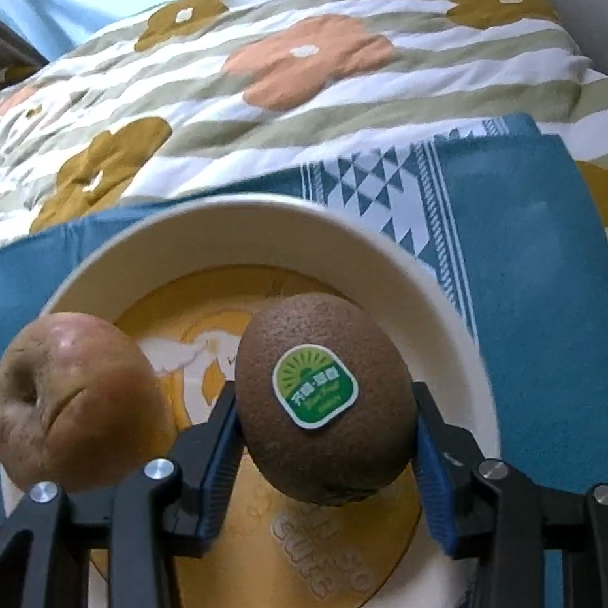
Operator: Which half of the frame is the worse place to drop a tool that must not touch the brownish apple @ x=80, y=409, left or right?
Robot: Left.
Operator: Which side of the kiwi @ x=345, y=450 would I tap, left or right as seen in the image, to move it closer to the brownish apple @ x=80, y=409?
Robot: Right.
